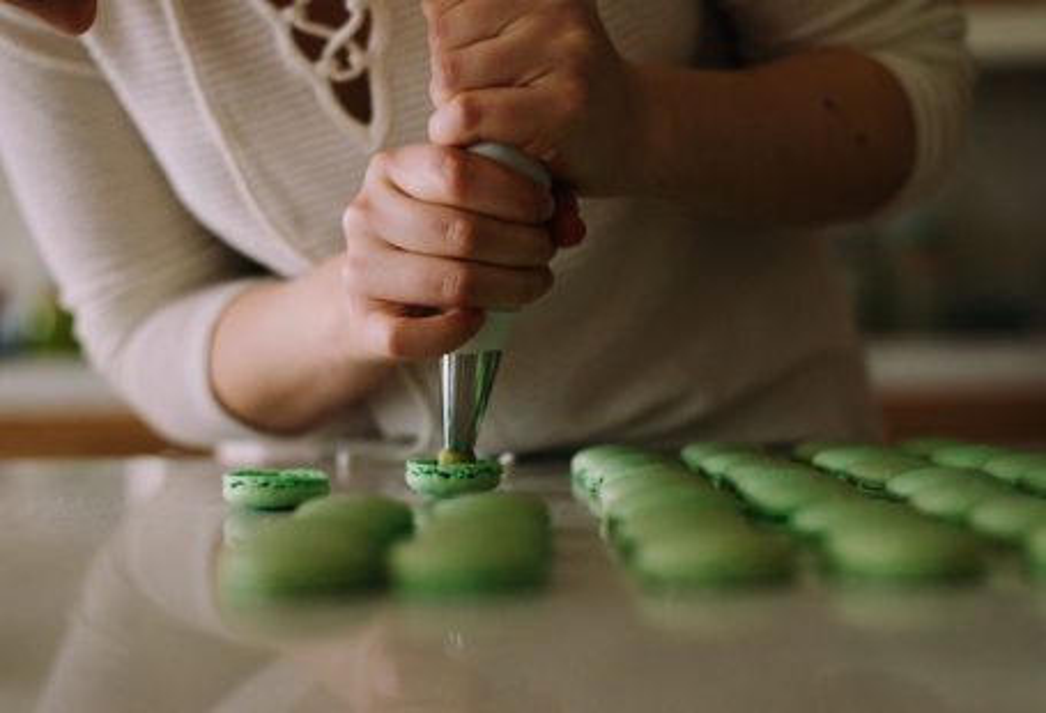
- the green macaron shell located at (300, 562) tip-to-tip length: 0.050 meters.
